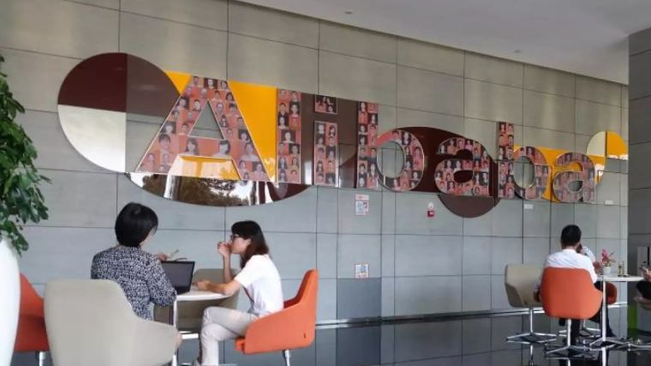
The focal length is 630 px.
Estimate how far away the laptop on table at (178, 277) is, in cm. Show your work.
Edge pixels: (178, 259), (178, 294)
Physical size ≈ 21.6 cm
Size in the image = 294 − 259 = 35 px
Depth = focal length × physical size / size in the image = 630 × 21.6 / 35 = 388.8 cm
